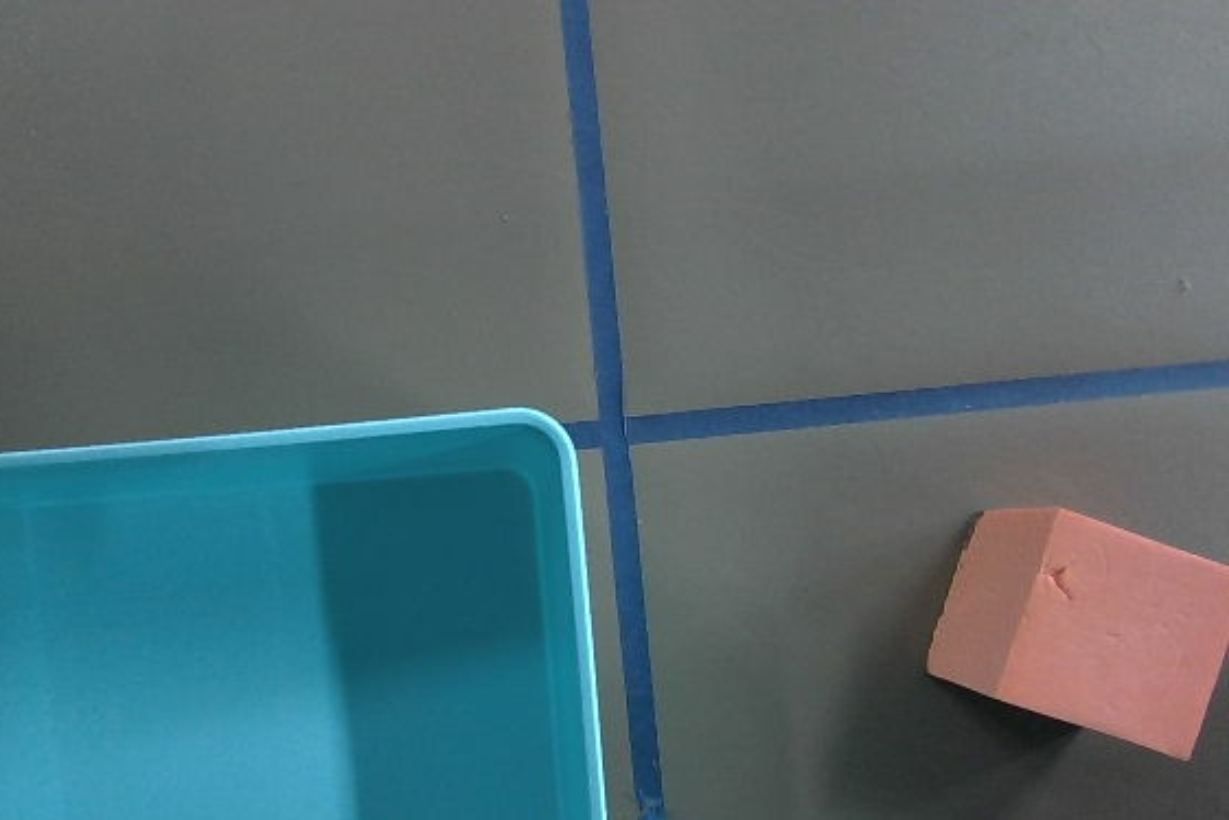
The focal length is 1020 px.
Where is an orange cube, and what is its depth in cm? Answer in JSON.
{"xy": [1085, 623], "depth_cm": 30.7}
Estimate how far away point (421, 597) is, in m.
0.362
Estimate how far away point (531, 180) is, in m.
0.360
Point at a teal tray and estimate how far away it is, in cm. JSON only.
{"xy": [213, 750], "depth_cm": 36.2}
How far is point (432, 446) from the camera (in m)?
0.292
